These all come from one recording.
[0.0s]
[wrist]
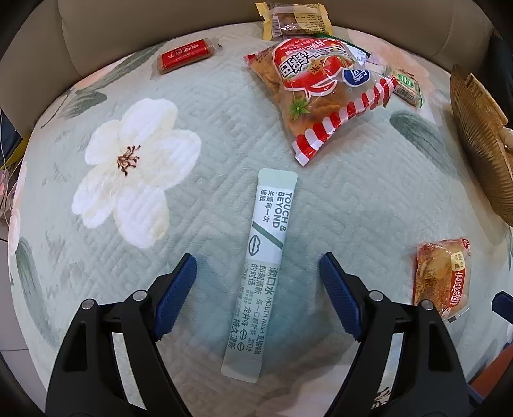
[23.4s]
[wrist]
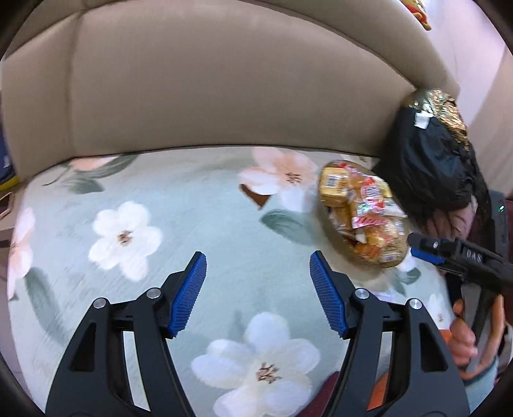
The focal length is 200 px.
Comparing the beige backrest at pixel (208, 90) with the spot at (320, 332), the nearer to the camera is the spot at (320, 332).
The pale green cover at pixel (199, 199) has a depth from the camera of 344mm.
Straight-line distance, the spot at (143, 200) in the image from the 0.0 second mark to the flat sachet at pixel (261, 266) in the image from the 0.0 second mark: 93mm.
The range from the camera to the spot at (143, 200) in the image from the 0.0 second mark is 125mm.
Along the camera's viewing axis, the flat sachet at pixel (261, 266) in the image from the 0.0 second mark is 109mm out.
